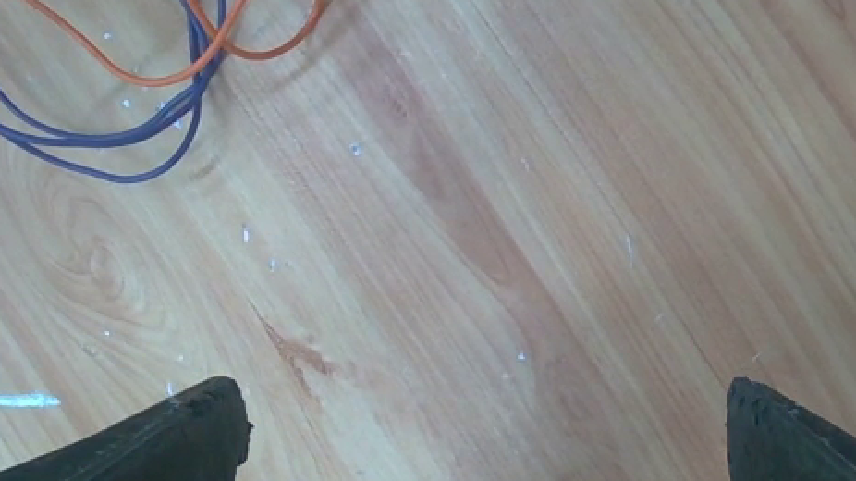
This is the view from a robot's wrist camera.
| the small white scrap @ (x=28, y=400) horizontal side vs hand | left |
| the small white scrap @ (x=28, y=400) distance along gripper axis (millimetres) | 51 |
